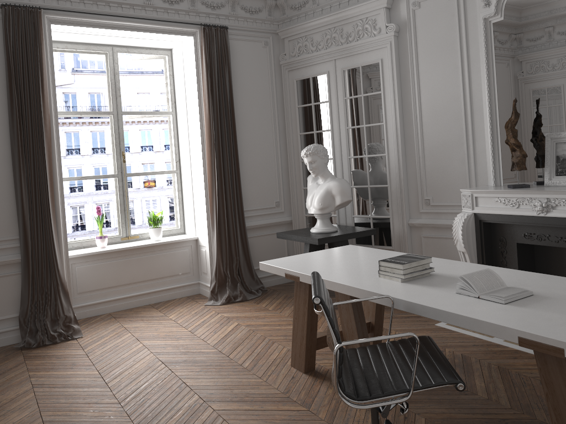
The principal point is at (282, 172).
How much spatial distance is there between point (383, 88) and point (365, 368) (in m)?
3.51

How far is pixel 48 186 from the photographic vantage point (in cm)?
461

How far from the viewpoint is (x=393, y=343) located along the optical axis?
2.44 metres

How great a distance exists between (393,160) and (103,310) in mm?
3506

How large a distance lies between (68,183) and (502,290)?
24.2 feet

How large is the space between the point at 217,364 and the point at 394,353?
1806 mm

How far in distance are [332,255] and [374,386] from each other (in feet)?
5.63

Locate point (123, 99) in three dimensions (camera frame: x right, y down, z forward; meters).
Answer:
(-2.80, -1.29, 8.59)

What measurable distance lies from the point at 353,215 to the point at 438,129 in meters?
1.35

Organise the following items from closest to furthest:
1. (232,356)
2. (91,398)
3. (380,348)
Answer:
1. (380,348)
2. (91,398)
3. (232,356)

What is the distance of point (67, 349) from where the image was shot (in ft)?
13.9

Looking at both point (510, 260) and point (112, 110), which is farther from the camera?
point (112, 110)

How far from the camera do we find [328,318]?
199cm

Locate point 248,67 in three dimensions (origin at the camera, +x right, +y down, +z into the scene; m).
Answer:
(-0.42, -1.28, 5.93)

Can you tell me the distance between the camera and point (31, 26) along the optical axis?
4.60 metres

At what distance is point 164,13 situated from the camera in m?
5.37

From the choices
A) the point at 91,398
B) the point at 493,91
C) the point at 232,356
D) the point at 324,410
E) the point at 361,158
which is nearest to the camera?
the point at 324,410

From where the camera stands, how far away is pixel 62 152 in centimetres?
806

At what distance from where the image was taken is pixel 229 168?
5.58 m

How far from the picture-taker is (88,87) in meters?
8.31

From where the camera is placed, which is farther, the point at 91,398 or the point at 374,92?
the point at 374,92

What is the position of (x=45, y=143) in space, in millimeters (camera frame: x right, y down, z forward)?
(-2250, -276, 4619)
